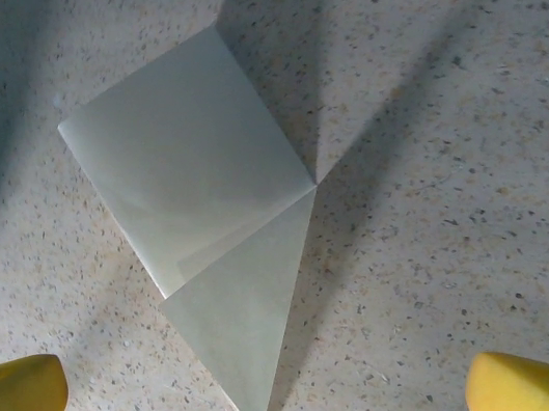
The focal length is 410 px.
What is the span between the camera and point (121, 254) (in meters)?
0.249

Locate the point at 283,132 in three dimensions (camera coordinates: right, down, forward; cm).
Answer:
(0.5, -3.7, 20.9)

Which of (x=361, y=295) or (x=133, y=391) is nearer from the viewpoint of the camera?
(x=361, y=295)

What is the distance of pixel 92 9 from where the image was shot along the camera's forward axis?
0.272 metres

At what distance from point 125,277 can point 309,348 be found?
12.4 cm

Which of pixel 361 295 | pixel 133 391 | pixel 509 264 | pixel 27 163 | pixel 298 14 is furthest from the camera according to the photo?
pixel 27 163

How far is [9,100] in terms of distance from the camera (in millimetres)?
306

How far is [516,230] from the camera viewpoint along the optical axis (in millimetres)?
165

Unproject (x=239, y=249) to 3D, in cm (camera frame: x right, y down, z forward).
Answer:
(-1.9, 2.3, 21.4)

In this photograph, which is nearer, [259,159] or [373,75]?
[373,75]

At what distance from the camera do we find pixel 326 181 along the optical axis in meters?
0.198

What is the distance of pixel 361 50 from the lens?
7.68 inches

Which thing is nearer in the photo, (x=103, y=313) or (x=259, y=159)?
(x=259, y=159)

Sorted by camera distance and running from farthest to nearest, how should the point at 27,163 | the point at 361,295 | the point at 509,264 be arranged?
the point at 27,163, the point at 361,295, the point at 509,264

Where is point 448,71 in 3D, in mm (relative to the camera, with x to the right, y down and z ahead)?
(74, -57, 179)

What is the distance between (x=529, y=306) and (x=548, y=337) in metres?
0.013

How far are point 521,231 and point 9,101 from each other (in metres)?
0.345

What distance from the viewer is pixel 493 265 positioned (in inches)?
6.57

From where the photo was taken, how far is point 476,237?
170 millimetres

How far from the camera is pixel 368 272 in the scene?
0.187m

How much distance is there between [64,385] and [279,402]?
13.5 cm

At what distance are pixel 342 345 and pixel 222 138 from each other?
4.83 inches

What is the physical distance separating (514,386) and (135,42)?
0.854 ft
